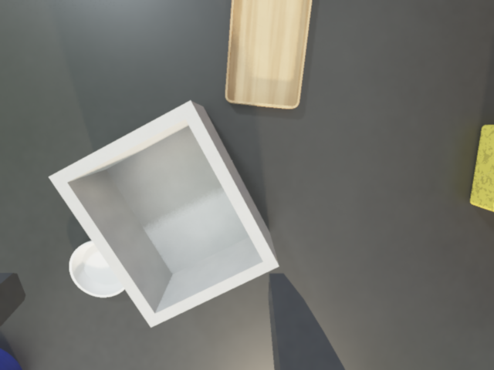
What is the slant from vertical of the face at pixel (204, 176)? 90°.
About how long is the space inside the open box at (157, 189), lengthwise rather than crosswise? 11.3 cm.
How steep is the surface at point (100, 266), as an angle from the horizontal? 0°.
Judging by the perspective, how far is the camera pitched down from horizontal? 78°.
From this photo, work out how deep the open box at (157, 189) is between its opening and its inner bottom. 5.7 cm.
